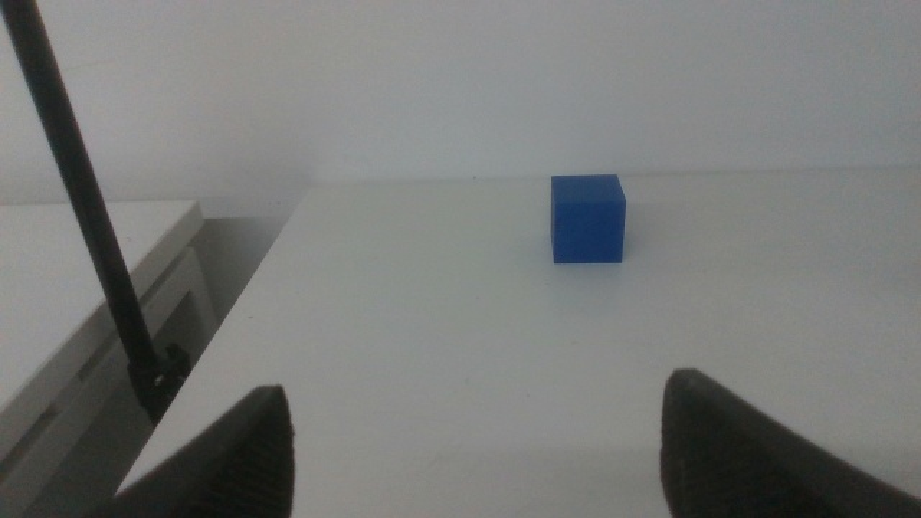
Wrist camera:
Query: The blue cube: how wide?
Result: It's about 5.1 centimeters across.
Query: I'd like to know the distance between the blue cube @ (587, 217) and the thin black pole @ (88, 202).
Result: approx 32.3 centimeters
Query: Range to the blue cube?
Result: The depth is 45.5 centimeters.
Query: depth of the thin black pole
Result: That's 40.6 centimeters.
